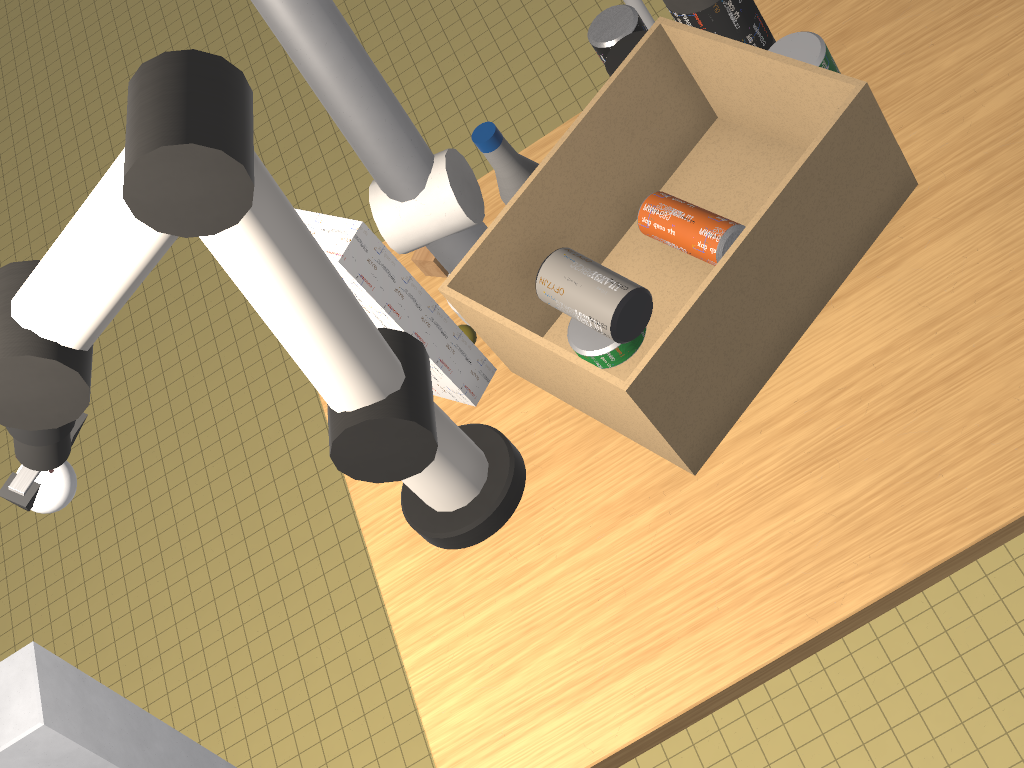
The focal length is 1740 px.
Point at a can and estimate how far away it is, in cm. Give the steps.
Pixel: (594, 295)
Endpoints: (540, 267), (647, 323)
Size in pixels = √((647 − 540)² + (323 − 267)²) = 121 px
Actual size ≈ 13.3 cm
Distance = focal length × actual size / size in pixels = 1740 × 13.3 / 121 = 191.3 cm
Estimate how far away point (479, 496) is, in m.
1.88
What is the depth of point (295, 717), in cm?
300.6
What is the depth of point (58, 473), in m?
1.81
